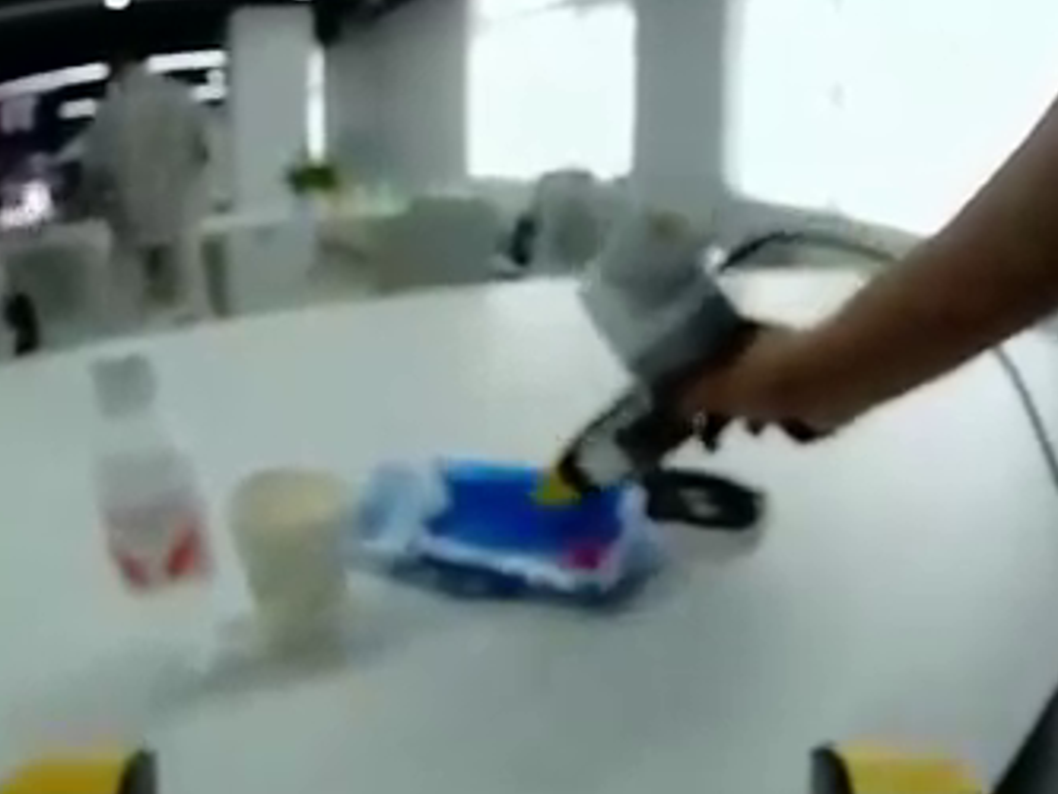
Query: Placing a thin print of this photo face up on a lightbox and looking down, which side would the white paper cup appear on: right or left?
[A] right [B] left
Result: [B]
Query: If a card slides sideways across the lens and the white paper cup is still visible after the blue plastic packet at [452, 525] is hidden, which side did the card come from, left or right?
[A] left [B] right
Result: [B]
